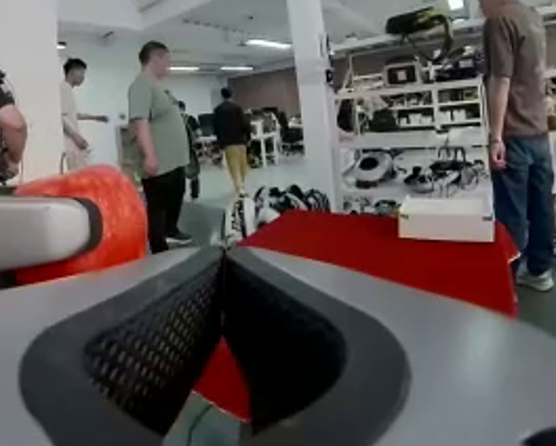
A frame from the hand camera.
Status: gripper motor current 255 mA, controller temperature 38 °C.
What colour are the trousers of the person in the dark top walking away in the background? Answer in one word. Yellow
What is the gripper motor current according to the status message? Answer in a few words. 255 mA
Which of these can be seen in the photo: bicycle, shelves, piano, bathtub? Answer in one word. Shelves
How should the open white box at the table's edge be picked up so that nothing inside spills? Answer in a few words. Keep it level, supporting both sides.
Work out how far the spot at (333,114) is from the camera's viewpoint. I need it in m. Return JSON. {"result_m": 2.59}
Is the spot at (180,64) located more distant from the camera compared to the spot at (91,51)? Return JSON. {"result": true}
The point @ (125,234) is how far from the camera (m)? Return JSON. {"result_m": 0.16}
